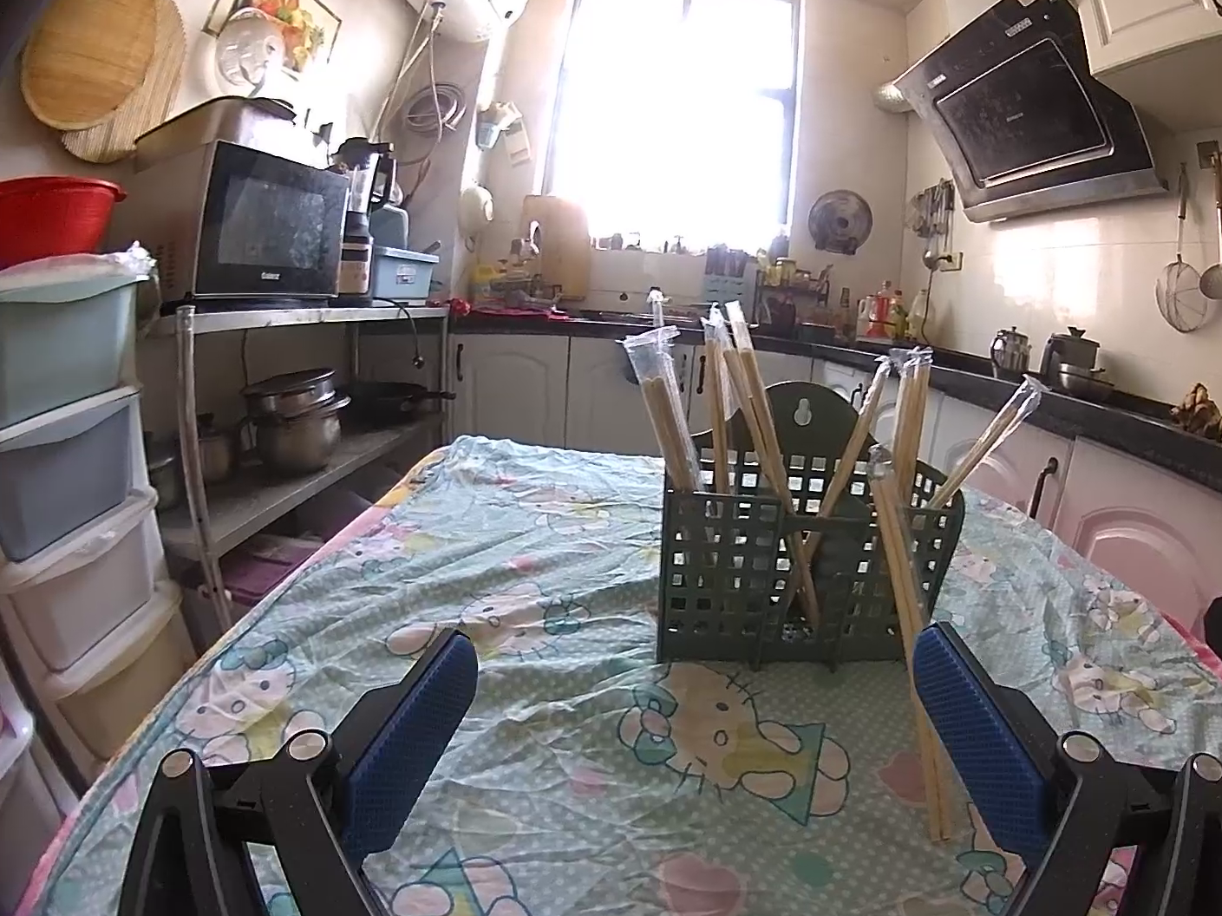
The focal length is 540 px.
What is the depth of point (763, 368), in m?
1.766
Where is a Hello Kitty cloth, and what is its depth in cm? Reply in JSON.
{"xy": [633, 844], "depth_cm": 17.8}
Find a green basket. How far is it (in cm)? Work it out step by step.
Location: (724, 559)
Endpoints: (663, 526), (874, 523)
Apparent size = sqrt((874 - 663)^2 + (526 - 523)^2) = 211 px
True size: about 11.7 cm
Depth = focal length * true size / apparent size = 540 * 11.7 / 211 = 29.9 cm
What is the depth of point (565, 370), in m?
1.702
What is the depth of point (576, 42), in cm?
185.4
